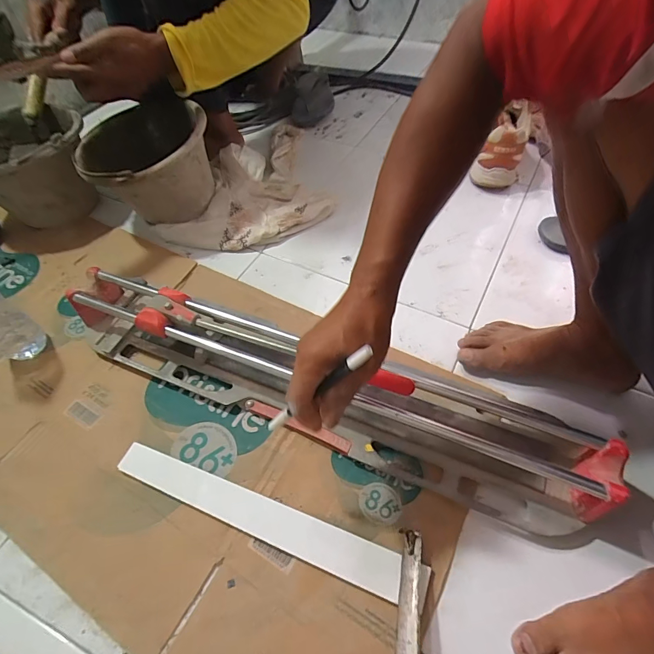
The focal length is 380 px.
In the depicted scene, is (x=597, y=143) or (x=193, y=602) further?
(x=193, y=602)

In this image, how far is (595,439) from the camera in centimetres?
40.4

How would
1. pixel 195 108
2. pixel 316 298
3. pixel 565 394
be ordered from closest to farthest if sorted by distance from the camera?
pixel 565 394
pixel 316 298
pixel 195 108

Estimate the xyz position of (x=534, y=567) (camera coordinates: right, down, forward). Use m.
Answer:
(0.227, 0.262, 0.413)

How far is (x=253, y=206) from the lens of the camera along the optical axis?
0.784m

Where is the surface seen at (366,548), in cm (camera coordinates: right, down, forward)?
(4.4, 24.7, 42.2)

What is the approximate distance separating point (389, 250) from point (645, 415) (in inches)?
17.18

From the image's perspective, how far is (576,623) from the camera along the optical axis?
0.356 meters

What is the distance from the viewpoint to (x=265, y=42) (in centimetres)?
67.5

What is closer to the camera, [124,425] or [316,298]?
[124,425]

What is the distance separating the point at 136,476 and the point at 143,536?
0.240 ft

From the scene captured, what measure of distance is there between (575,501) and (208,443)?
447mm

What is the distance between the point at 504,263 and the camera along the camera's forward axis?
2.187 feet

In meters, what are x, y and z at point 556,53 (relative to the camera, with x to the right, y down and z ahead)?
(0.145, -0.173, 0.240)

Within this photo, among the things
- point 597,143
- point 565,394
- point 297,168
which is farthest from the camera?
point 297,168

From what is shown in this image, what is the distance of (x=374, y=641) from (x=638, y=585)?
0.257 metres

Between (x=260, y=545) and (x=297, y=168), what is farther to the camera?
(x=297, y=168)

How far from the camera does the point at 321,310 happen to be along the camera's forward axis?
631mm

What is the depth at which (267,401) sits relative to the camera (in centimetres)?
52.7

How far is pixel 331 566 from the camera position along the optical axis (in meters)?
0.415

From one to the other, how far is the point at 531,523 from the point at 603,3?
17.76 inches

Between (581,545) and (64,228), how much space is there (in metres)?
1.061

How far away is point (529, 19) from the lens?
246mm
